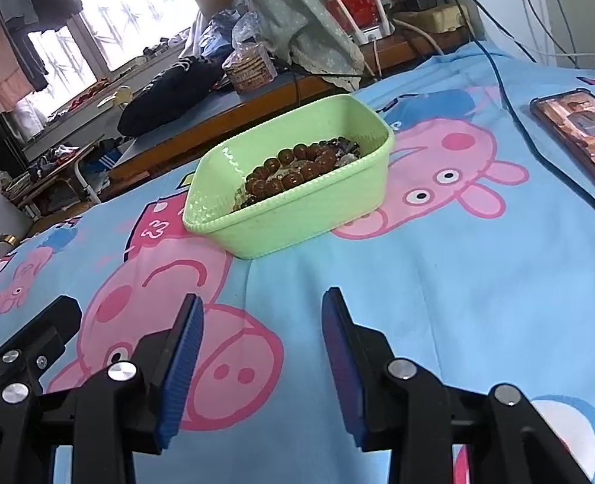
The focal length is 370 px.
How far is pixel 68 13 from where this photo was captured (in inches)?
49.03

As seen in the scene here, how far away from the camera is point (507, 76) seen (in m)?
0.350

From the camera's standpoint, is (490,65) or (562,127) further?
(490,65)

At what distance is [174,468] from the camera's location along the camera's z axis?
0.169 metres

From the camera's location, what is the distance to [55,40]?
1609 mm

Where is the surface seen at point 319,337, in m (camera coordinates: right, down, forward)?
(0.013, 0.056, 0.208)

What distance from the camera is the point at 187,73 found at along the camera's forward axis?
0.659 m

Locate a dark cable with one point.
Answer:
(572, 187)

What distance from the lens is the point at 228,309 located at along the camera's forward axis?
254mm

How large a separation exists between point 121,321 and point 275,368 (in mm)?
165

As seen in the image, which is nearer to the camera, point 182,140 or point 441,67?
point 441,67

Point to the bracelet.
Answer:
(288, 173)

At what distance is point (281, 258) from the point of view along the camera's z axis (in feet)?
0.900

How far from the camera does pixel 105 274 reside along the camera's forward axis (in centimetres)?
36.6

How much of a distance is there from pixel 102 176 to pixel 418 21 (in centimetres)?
192.1

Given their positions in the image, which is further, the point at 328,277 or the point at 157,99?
the point at 157,99

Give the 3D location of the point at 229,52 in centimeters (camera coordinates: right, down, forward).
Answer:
(-21.7, -62.2, 106.9)

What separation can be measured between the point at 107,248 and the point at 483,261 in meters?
0.415

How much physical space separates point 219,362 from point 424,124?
291mm
